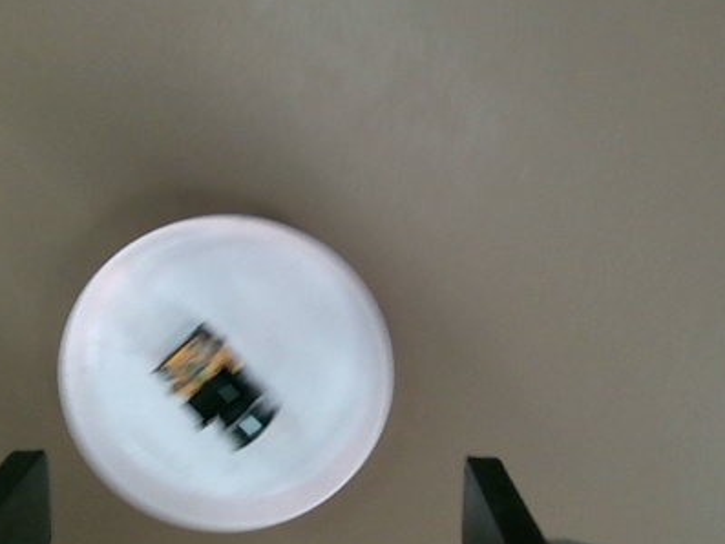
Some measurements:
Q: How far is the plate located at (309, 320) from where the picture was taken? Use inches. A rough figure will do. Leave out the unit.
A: 16
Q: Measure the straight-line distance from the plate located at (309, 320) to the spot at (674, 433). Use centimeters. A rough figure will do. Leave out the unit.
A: 23
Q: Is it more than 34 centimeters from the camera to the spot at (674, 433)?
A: Yes.
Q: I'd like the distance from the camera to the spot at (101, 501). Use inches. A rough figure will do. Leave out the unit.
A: 17
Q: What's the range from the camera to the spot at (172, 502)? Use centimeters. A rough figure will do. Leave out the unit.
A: 42
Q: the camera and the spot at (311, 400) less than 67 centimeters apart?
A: Yes.
